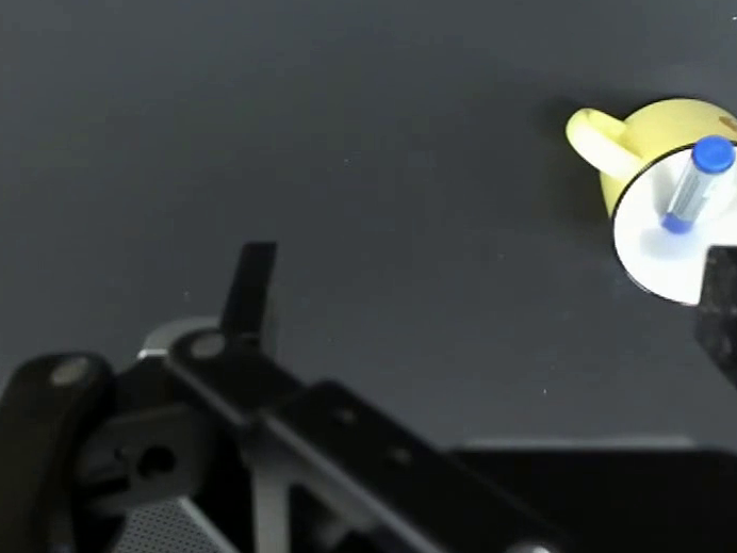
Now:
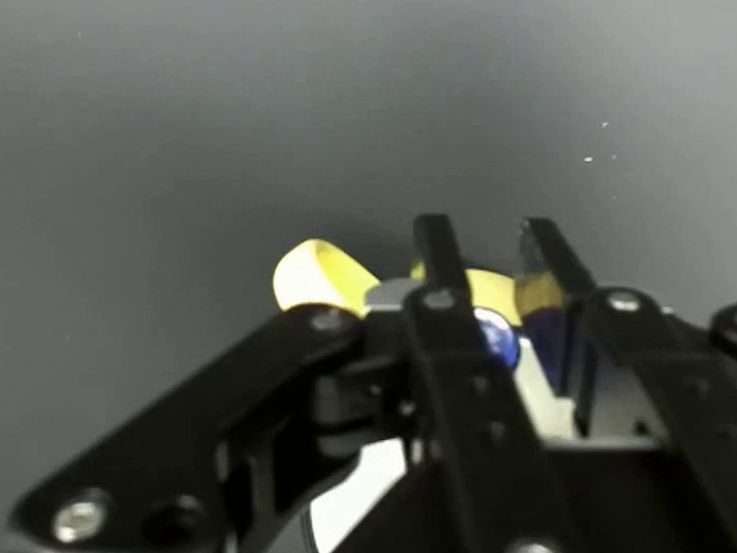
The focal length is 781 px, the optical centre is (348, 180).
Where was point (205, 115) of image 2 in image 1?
[493, 45]
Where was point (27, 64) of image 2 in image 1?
[383, 40]
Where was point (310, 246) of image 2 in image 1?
[583, 114]
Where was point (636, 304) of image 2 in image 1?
on the gripper
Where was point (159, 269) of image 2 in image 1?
[481, 135]
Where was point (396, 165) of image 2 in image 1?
[614, 48]
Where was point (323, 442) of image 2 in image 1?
on the gripper
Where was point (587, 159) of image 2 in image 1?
[734, 18]
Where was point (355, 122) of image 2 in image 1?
[584, 29]
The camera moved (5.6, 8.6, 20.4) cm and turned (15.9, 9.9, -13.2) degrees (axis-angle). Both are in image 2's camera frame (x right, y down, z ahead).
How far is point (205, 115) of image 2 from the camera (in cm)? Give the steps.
In image 1: (493, 45)
Lens distortion: small
With the camera's turn undone = (493, 45) rotated by (-15.9, -9.9, 13.2) degrees = (358, 283)
Disparity in y = 283 - 115 = 168 px
Pixels from centre = 283 - 180 = 103 px
Depth = (focal length × move down - pixels from centre × move ahead) / disparity = (781 × 8.6 - 103 × 20.4) / 168 = (6716.6 - 2101.2) / 168 = 4615.4 / 168 = 27.5 cm
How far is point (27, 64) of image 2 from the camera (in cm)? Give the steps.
In image 1: (383, 40)
Lens distortion: small
With the camera's turn undone = (383, 40) rotated by (-15.9, -9.9, 13.2) degrees = (254, 253)
Disparity in x = 254 - 27 = 227 px
Pixels from centre = 254 - 348 = -94 px
Depth = (focal length × move right - pixels from centre × move ahead) / disparity = (781 × 5.6 - (-94) × 20.4) / 227 = (4373.6 - (-1917.6)) / 227 = 6291.2 / 227 = 27.7 cm
